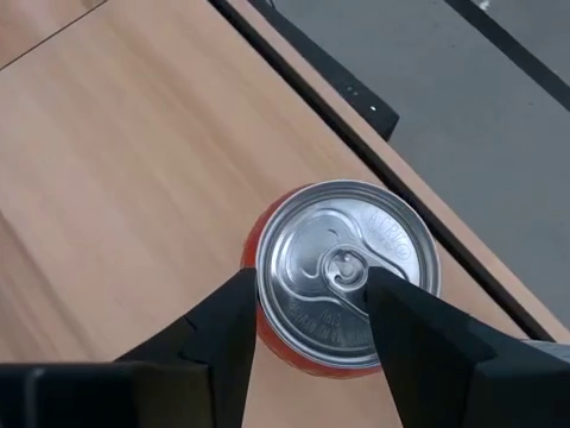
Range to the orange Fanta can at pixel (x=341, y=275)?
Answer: Roughly 0.113 meters.
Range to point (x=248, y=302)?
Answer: Roughly 0.085 meters.
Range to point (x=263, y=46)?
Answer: Roughly 0.289 meters.
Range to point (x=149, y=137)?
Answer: Roughly 0.246 meters.
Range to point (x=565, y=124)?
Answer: Roughly 1.261 meters.
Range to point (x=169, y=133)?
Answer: Roughly 0.247 meters.
